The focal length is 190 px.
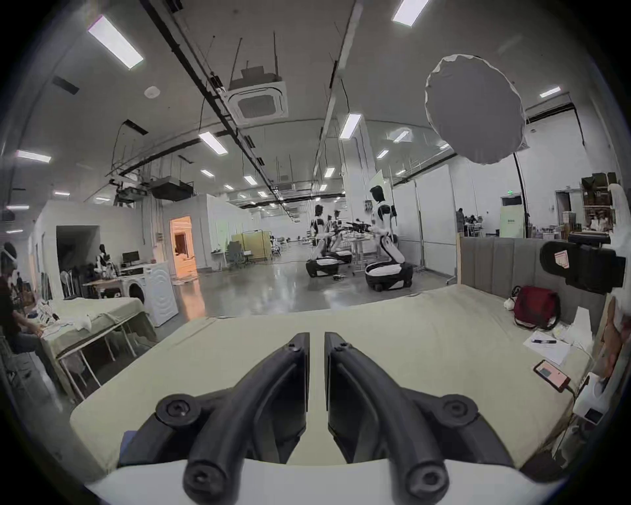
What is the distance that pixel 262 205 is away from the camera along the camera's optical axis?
7630mm

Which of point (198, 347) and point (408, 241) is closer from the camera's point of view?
point (198, 347)

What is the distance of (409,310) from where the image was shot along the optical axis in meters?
0.934

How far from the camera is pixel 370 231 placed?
8.131 ft

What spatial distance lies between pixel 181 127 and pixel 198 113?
80.9cm

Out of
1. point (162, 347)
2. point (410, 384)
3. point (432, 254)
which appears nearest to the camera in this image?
point (410, 384)

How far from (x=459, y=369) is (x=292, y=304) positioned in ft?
7.794

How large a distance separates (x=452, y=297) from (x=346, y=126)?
4.276 metres

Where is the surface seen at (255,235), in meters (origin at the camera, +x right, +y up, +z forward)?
(-2.545, 0.729, 7.552)

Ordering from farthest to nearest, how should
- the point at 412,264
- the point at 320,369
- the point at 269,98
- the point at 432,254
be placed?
the point at 412,264 → the point at 432,254 → the point at 269,98 → the point at 320,369

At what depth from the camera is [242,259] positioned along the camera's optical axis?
6.732 m

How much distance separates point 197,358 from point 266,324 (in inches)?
17.46

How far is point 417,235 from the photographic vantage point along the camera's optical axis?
336.2 centimetres

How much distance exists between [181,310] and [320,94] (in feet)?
21.014

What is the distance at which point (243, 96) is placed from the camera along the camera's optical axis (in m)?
2.095

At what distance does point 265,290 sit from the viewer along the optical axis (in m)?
3.550

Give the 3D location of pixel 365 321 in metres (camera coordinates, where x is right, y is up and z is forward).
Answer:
(0.258, -0.353, 0.901)

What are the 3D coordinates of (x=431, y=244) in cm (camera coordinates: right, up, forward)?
(207.6, 15.2, 294.0)

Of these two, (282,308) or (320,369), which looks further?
(282,308)

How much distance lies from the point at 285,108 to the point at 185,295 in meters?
4.350

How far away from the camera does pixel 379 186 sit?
102.47 inches

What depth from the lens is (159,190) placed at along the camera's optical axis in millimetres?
4694

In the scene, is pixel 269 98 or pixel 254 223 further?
pixel 254 223
